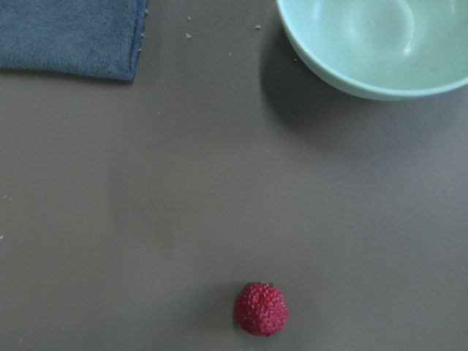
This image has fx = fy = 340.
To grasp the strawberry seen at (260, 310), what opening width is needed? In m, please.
Roughly 0.032 m.
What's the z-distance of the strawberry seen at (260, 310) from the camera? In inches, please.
Depth: 7.7 in.
